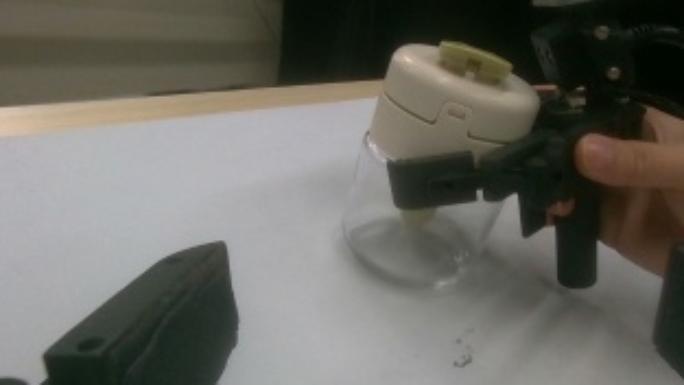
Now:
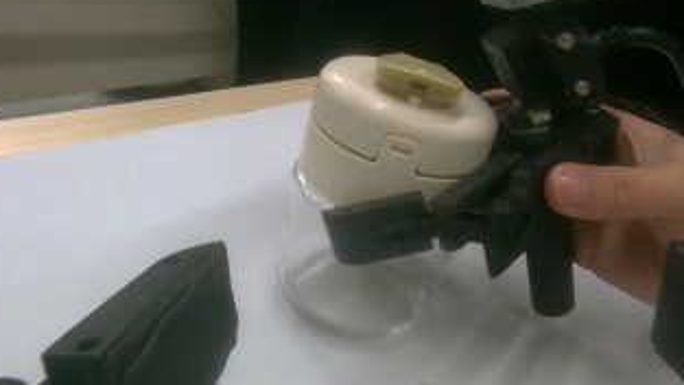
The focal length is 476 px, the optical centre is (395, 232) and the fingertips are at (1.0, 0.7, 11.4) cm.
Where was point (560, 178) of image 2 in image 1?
[588, 145]
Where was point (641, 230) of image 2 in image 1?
[660, 209]
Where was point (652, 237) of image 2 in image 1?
[669, 213]
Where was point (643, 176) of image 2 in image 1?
[661, 150]
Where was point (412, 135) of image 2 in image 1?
[467, 103]
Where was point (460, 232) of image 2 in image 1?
[501, 185]
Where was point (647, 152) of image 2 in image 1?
[669, 139]
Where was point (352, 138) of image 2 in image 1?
[417, 105]
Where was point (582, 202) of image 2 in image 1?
[605, 167]
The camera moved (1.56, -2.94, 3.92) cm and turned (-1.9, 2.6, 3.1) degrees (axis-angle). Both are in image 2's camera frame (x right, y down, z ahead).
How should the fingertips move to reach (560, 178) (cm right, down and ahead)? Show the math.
Match in image 1: (588, 145)
Lens distortion: small
Corrected for the turn = (588, 145) rotated by (1.9, -2.6, -3.1) degrees = (559, 121)
Shift in y = 121 - 178 = -57 px
Pixels from centre = 121 - 232 = -111 px
Depth = (focal length * move down - pixels from centre * move ahead) / shift = (476 * (-2.94) - (-111) * 3.92) / (-57) = (-1399.44 - (-435.12)) / (-57) = -964.32 / (-57) = 16.9 cm
Right of the camera = (x - centre x) * depth / focal length = (560 - 395) * 16.9 / 476 = 5.9 cm
Down from the camera = (y - centre y) * depth / focal length = (178 - 232) * 16.9 / 476 = -1.9 cm
From the fingertips = (right, down, depth) - fingertips = (5.9, -1.9, 16.9) - (1.0, 0.7, 11.4) = (4.9, -2.6, 5.5) cm
Between the fingers? no
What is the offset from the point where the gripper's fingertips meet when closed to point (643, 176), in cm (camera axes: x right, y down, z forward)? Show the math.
Match in image 1: (661, 150)
Lens distortion: small
Corrected for the turn = (661, 150) rotated by (1.9, -2.6, -3.1) degrees = (630, 122)
Shift in y = 122 - 176 = -54 px
Pixels from centre = 122 - 232 = -110 px
Depth = (focal length * move down - pixels from centre * move ahead) / shift = (476 * (-2.94) - (-110) * 3.92) / (-54) = (-1399.44 - (-431.2)) / (-54) = -968.24 / (-54) = 17.9 cm
Right of the camera = (x - centre x) * depth / focal length = (643 - 395) * 17.9 / 476 = 9.3 cm
Down from the camera = (y - centre y) * depth / focal length = (176 - 232) * 17.9 / 476 = -2.1 cm
From the fingertips = (right, down, depth) - fingertips = (9.3, -2.1, 17.9) - (1.0, 0.7, 11.4) = (8.3, -2.8, 6.5) cm
Between the fingers? no
